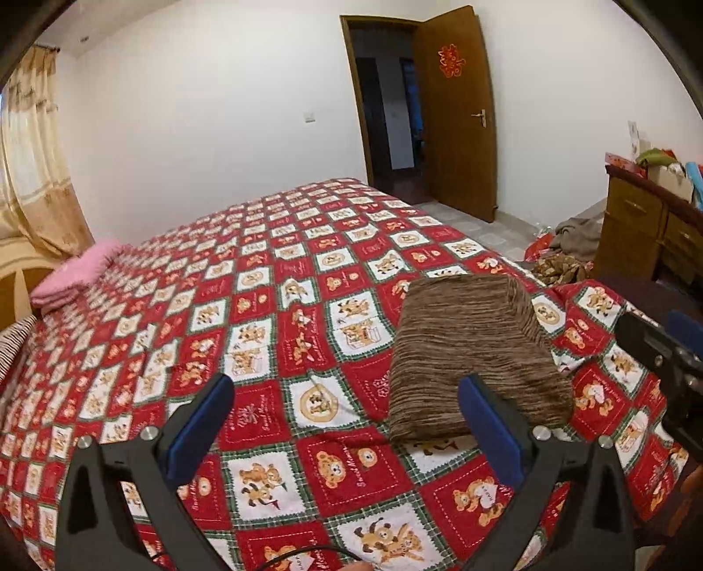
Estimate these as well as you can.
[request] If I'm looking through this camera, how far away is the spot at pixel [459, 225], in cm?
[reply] 217.7 centimetres
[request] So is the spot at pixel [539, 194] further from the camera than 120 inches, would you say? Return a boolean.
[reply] false
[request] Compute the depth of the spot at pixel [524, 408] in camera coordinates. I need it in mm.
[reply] 200 millimetres
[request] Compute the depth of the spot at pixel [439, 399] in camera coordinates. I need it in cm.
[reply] 23.4 centimetres
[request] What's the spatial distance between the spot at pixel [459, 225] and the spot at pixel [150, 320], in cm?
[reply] 232.8 centimetres
